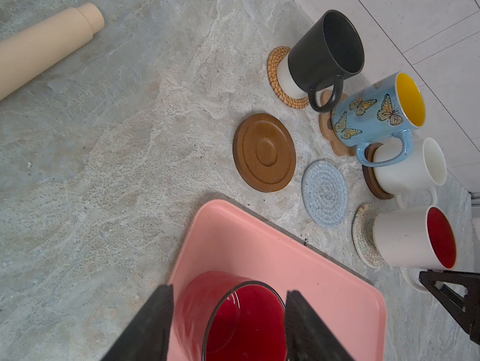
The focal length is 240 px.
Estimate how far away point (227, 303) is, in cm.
28.0
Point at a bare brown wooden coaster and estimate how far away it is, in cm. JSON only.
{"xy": [369, 176], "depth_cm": 47.2}
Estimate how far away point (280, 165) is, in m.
0.366
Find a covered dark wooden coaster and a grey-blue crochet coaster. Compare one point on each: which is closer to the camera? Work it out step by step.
Covered dark wooden coaster: pixel (263, 144), depth ≈ 36.2 cm
Grey-blue crochet coaster: pixel (324, 185), depth ≈ 41.0 cm
Comparison: 36.2 < 41.0
Closer: covered dark wooden coaster
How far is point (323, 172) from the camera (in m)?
0.417
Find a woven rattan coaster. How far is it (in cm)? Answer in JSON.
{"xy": [280, 52], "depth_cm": 42.4}
